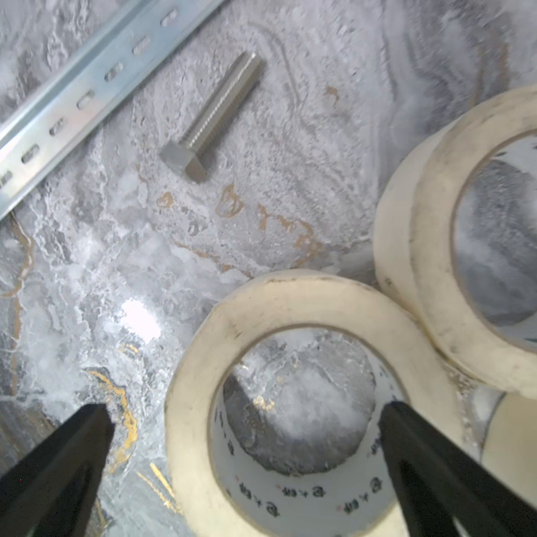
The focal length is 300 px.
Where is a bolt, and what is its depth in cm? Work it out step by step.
Location: (181, 153)
Endpoints: (178, 174), (243, 52)
Apparent size = √((243 - 178)² + (174 - 52)²) = 138 px
Physical size ≈ 6.5 cm
Distance = focal length × physical size / apparent size = 300 × 6.5 / 138 = 14.1 cm
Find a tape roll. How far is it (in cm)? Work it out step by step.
Location: (234, 498)
Endpoints: (165, 403), (456, 403)
Apparent size = 456 - 165 = 291 px
Physical size ≈ 11.1 cm
Distance = focal length × physical size / apparent size = 300 × 11.1 / 291 = 11.4 cm
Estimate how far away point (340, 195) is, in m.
0.152
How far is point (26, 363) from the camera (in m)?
0.159
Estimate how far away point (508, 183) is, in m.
0.149
